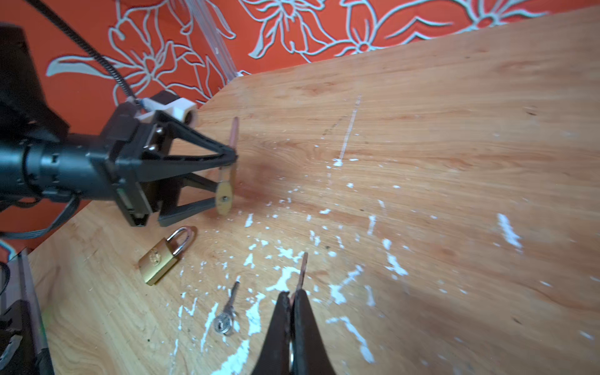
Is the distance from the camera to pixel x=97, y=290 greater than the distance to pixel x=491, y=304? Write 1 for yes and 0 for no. 1
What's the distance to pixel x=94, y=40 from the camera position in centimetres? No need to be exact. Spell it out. Fifty-two centimetres
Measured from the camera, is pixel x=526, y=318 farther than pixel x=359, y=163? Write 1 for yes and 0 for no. 0
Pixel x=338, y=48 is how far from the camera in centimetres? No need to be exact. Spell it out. Fifty-seven centimetres
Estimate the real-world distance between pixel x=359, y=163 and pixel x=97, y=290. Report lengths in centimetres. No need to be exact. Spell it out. Forty centimetres
